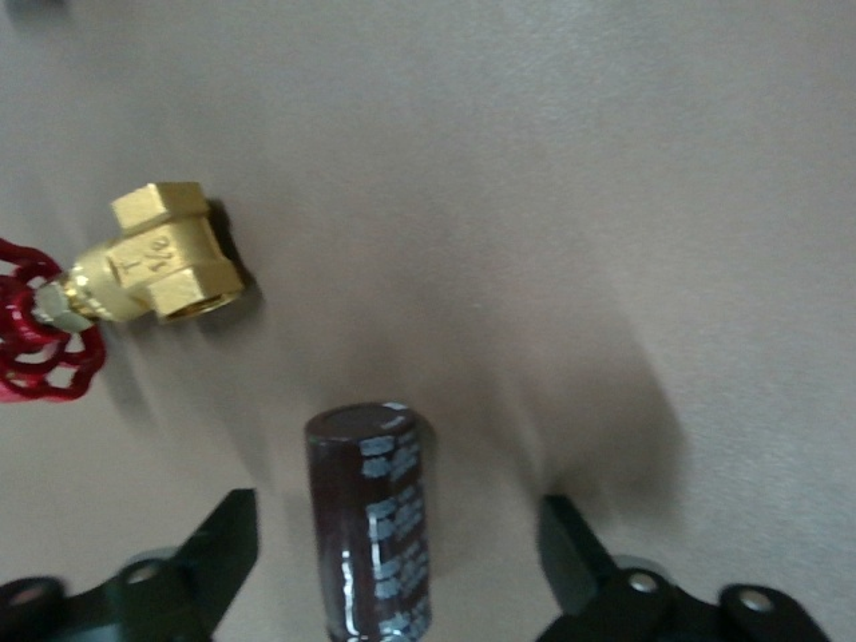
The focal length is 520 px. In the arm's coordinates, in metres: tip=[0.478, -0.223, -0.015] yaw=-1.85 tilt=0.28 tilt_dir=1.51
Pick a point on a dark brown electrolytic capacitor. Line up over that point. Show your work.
Dark brown electrolytic capacitor: at (372, 516)
Where the gripper would land: (399, 522)
Offset right in the picture ≈ 0.005 m (measured in the arm's xy plane; from this camera angle, the point appears left of the landing spot)
Offset up in the picture ≈ 0.020 m
Picture right, in the arm's axes = (cos(yaw), sin(yaw)) = (cos(-1.85), sin(-1.85)) = (-0.276, -0.961)
Picture up, in the arm's axes = (-sin(yaw), cos(yaw)) = (0.961, -0.276)
Move = offset right * picture right + offset up * picture up = 0.005 * (-0.276, -0.961) + 0.020 * (0.961, -0.276) = (0.018, -0.010) m
New position = tip + move = (0.478, -0.223) + (0.018, -0.010) = (0.496, -0.233) m
Length of the move = sqrt(0.018^2 + (-0.010)^2) = 0.021 m
Lined up before moving (within 0.02 m)? 0.021 >= 0.02, so no
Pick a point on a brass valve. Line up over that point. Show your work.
Brass valve: at (159, 256)
Where the gripper would land: (399, 522)
Offset right in the picture ≈ -0.055 m
Offset up in the picture ≈ 0.085 m
Picture right, in the arm's axes = (cos(yaw), sin(yaw)) = (cos(-1.85), sin(-1.85)) = (-0.276, -0.961)
Picture up, in the arm's axes = (-sin(yaw), cos(yaw)) = (0.961, -0.276)
Move = offset right * picture right + offset up * picture up = -0.055 * (-0.276, -0.961) + 0.085 * (0.961, -0.276) = (0.097, 0.029) m
New position = tip + move = (0.478, -0.223) + (0.097, 0.029) = (0.575, -0.194) m
Length of the move = sqrt(0.097^2 + 0.029^2) = 0.101 m
Lined up before moving (within 0.02 m)? 0.101 >= 0.02, so no
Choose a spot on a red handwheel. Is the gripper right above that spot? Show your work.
Red handwheel: at (35, 341)
Where the gripper would land: (399, 522)
Offset right in the picture ≈ -0.099 m
Offset up in the picture ≈ 0.061 m
Picture right, in the arm's axes = (cos(yaw), sin(yaw)) = (cos(-1.85), sin(-1.85)) = (-0.276, -0.961)
Picture up, in the arm's axes = (-sin(yaw), cos(yaw)) = (0.961, -0.276)
Move = offset right * picture right + offset up * picture up = -0.099 * (-0.276, -0.961) + 0.061 * (0.961, -0.276) = (0.086, 0.078) m
New position = tip + move = (0.478, -0.223) + (0.086, 0.078) = (0.564, -0.145) m
Length of the move = sqrt(0.086^2 + 0.078^2) = 0.116 m
Lined up (within 0.02 m)? 0.116 >= 0.02, so no
